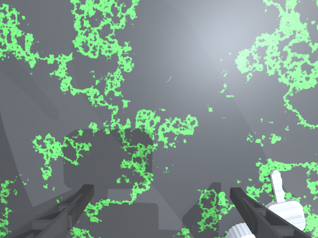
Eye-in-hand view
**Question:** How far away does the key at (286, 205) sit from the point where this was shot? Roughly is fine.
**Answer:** approximately 14 centimeters

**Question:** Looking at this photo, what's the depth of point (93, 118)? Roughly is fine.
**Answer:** approximately 15 centimeters

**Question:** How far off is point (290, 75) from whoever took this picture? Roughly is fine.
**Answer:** approximately 14 centimeters

